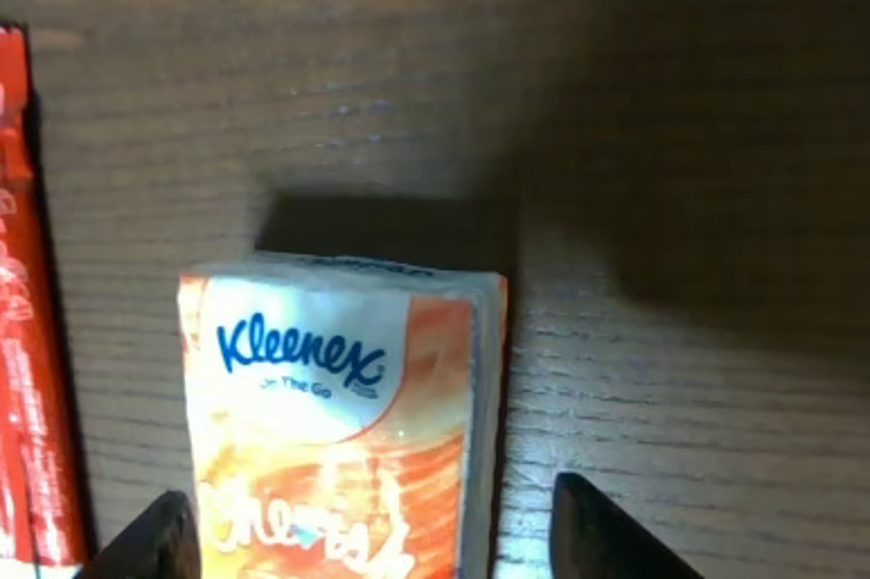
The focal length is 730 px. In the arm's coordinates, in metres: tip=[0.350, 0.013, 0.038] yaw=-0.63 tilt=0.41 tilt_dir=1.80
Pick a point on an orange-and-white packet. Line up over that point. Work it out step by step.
Orange-and-white packet: pixel (341, 348)
Going straight down, the gripper lands at: (390, 492)
Offset right in the image ≈ -0.007 m
Offset up in the image ≈ 0.022 m
Image right, in the arm's axes = (cos(yaw), sin(yaw)) = (cos(-0.63), sin(-0.63)) = (0.808, -0.589)
Image up, in the arm's axes = (-sin(yaw), cos(yaw)) = (0.589, 0.808)
Move = offset right · image right + offset up · image up = -0.007 · (0.808, -0.589) + 0.022 · (0.589, 0.808) = (0.007, 0.022) m
Goal = tip + move = (0.350, 0.013) + (0.007, 0.022) = (0.357, 0.035) m
Distance to move = √(0.007² + 0.022²) = 0.023 m
Lined up to begin with (within 0.02 m)? 0.023 ≥ 0.02, so no
